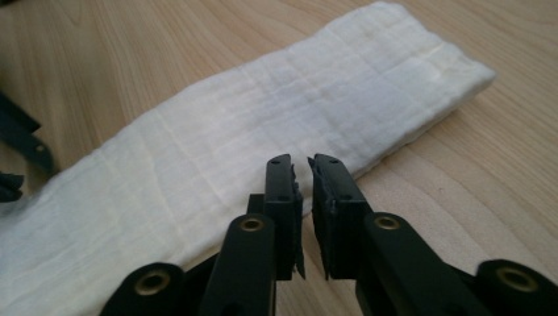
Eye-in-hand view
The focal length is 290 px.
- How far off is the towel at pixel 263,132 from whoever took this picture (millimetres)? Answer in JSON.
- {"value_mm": 112}
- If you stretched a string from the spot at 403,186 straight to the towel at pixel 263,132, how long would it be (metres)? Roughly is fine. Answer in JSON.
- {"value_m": 0.07}
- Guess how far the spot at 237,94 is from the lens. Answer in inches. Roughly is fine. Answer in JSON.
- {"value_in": 5}
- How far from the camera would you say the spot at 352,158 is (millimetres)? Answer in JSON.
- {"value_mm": 102}
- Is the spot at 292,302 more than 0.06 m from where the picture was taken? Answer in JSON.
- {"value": true}
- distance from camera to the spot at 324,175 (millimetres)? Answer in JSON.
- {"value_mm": 82}
